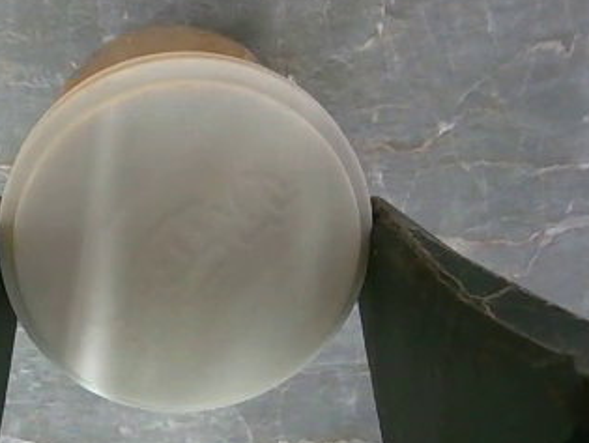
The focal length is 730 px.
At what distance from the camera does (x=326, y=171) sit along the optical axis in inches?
5.05

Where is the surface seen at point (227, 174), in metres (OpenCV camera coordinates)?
(-0.012, -0.008, 0.125)

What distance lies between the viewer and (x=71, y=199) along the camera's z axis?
121 mm

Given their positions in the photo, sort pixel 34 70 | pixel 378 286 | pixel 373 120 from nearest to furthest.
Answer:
pixel 378 286, pixel 34 70, pixel 373 120

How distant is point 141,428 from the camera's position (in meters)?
0.254

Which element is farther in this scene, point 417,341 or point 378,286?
point 378,286

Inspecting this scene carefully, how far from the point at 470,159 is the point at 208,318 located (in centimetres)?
14.3

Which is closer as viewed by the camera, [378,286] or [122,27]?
[378,286]

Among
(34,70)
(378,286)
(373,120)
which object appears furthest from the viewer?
(373,120)

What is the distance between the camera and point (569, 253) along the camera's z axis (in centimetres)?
26.8

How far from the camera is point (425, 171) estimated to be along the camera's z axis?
0.248 m

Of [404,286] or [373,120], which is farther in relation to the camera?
[373,120]

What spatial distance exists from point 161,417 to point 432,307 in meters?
0.168

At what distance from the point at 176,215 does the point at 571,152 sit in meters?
0.175

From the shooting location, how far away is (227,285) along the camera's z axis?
13.2cm

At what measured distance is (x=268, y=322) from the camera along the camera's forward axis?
13.6 centimetres

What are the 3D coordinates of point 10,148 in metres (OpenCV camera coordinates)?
(-0.088, -0.022, 0.217)

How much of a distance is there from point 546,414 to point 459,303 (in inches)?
0.95

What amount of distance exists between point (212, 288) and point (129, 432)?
5.61 inches

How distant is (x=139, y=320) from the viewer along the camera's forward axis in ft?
0.430

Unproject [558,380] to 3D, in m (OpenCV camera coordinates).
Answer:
(0.025, 0.015, 0.075)

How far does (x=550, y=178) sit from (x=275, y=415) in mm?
124

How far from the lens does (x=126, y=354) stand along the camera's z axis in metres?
0.133
